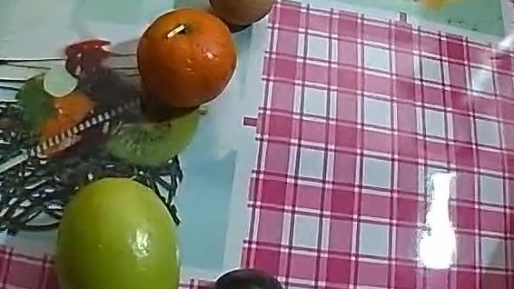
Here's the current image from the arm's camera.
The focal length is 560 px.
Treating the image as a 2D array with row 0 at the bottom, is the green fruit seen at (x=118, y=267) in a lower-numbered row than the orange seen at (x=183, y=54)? yes
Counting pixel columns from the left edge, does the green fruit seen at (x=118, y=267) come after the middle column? no
